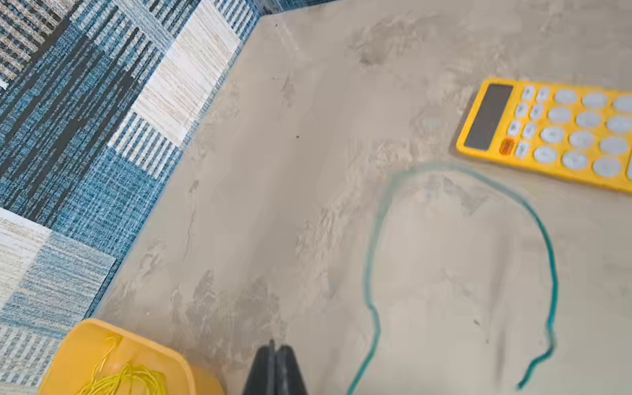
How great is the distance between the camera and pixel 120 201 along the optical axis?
0.540 m

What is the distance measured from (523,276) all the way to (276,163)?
0.982 feet

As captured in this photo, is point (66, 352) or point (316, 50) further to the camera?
point (316, 50)

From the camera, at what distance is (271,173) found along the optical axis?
18.32 inches

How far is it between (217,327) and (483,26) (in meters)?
0.459

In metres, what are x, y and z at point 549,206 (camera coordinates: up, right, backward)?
(-0.005, 0.191, -0.309)

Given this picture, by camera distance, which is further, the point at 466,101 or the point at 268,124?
the point at 268,124

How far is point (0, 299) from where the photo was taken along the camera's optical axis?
42.7 cm

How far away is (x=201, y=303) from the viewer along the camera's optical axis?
0.417 meters

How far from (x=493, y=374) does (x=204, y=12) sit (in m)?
0.654

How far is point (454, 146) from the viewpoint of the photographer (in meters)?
0.368

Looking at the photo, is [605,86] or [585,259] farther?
[605,86]

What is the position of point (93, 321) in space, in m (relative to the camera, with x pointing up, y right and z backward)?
(-0.140, -0.269, -0.389)

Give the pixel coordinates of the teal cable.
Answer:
(551, 262)

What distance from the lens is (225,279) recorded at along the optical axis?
41.8 centimetres

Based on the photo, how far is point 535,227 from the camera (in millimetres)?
306

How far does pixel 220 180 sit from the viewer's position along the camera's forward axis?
0.504 metres

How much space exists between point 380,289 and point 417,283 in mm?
33
